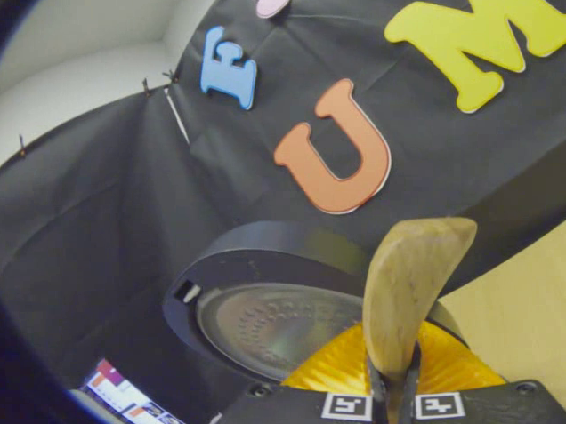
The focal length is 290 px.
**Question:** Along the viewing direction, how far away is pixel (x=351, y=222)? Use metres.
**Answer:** Approximately 0.772 metres.

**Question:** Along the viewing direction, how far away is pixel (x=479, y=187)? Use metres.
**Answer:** Approximately 0.530 metres.

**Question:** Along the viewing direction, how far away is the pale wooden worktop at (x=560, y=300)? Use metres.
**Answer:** Approximately 0.289 metres.

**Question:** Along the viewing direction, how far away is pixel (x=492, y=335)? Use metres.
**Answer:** Approximately 0.368 metres.

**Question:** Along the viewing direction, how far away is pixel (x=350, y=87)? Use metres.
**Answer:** Approximately 0.653 metres.

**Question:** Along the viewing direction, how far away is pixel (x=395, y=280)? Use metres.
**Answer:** Approximately 0.087 metres.

